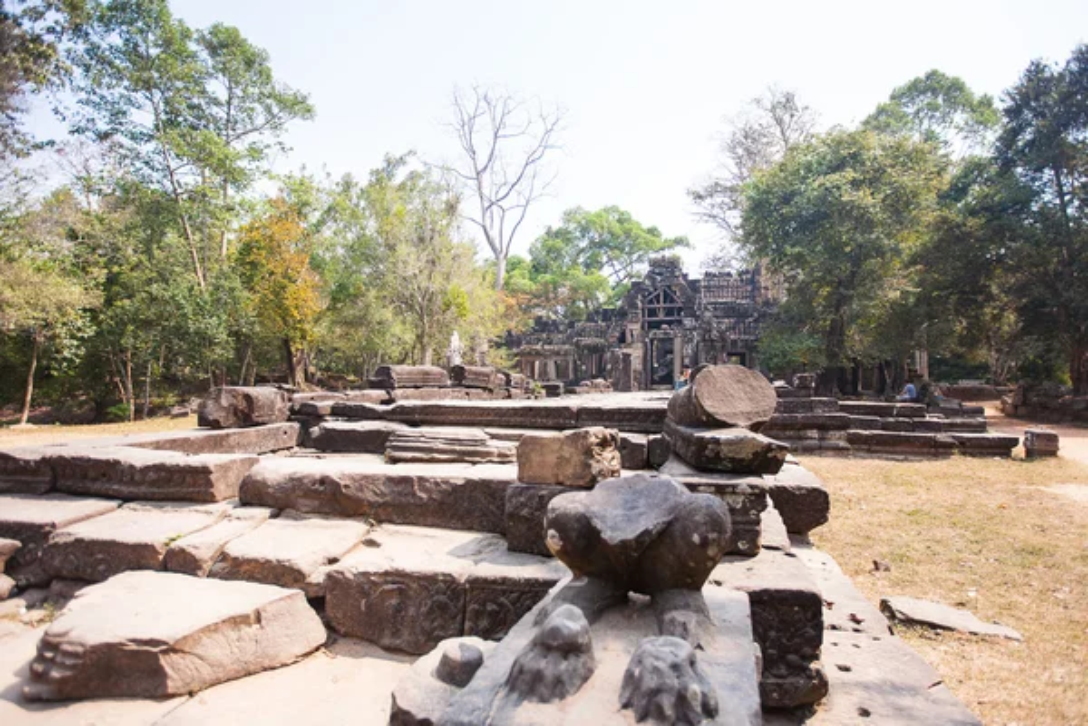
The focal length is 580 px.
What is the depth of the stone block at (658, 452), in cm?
460.5
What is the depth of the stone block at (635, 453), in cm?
466.4
